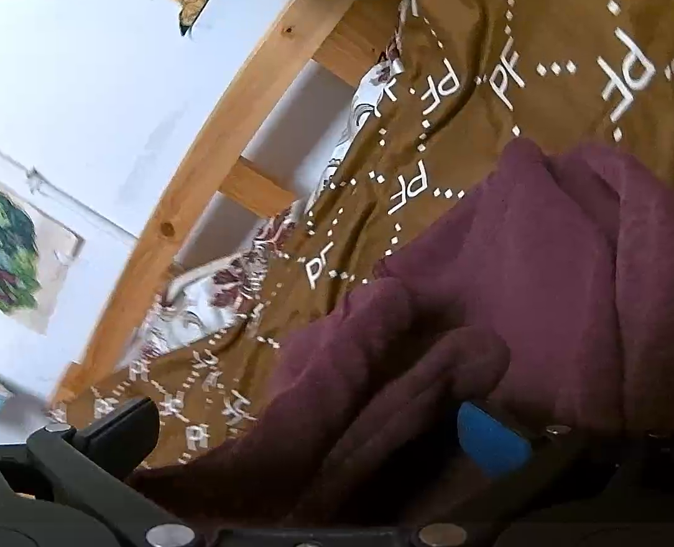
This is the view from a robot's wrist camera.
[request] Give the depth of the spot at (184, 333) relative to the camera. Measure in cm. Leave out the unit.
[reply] 56
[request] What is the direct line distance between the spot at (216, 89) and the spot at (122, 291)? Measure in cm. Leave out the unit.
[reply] 31
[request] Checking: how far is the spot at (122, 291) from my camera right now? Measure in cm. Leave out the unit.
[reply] 62
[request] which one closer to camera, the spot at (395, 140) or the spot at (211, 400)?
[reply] spot at (395, 140)
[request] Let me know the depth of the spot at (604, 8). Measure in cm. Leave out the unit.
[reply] 15
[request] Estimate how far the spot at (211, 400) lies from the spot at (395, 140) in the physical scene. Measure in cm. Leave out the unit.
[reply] 32
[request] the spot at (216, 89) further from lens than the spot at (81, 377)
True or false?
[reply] false
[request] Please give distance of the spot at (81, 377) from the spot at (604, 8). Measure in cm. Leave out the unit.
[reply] 85
